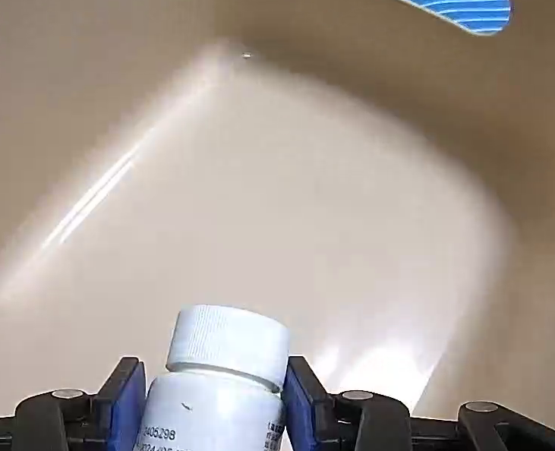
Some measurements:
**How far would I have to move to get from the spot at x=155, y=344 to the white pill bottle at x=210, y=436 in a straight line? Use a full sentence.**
distance from the spot at x=155, y=344 to the white pill bottle at x=210, y=436 is roughly 10.7 centimeters

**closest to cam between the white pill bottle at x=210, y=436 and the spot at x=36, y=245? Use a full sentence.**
The nearer to the camera, of the white pill bottle at x=210, y=436 and the spot at x=36, y=245, is the white pill bottle at x=210, y=436.

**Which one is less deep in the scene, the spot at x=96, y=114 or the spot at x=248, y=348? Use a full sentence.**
Of the spot at x=96, y=114 and the spot at x=248, y=348, the lower depth value goes to the spot at x=248, y=348.

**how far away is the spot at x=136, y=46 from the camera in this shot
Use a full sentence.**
Measured from the camera, the spot at x=136, y=46 is 24.1 centimeters away.

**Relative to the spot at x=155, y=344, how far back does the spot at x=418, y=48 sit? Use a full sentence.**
The spot at x=418, y=48 is farther from the camera than the spot at x=155, y=344 by 4.4 centimeters.

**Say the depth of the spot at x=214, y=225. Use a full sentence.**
The distance between the camera and the spot at x=214, y=225 comes out to 24.5 centimeters.

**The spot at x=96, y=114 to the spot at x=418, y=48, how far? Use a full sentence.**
A string stretched from the spot at x=96, y=114 to the spot at x=418, y=48 would measure 15.3 centimeters.

